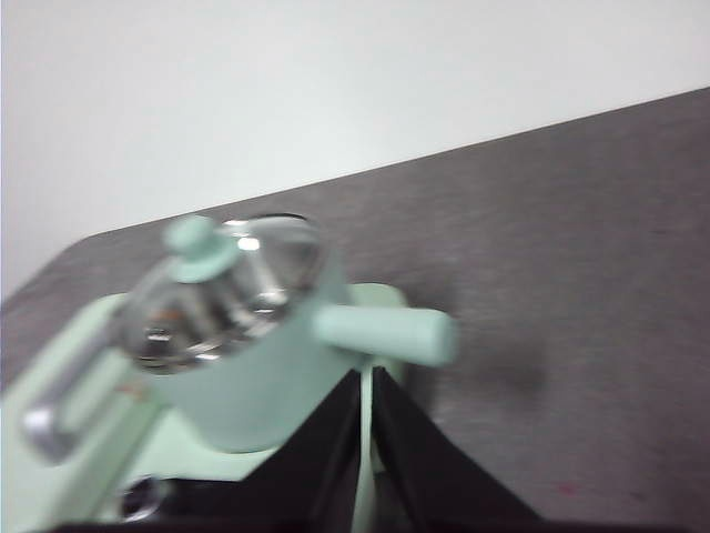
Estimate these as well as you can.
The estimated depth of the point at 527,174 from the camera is 0.605 metres.
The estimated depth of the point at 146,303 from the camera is 0.336 metres.
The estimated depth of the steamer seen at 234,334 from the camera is 0.285 metres.
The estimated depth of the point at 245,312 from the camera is 0.299 metres.
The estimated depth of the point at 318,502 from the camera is 0.071 metres.
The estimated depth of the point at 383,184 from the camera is 0.731 metres.
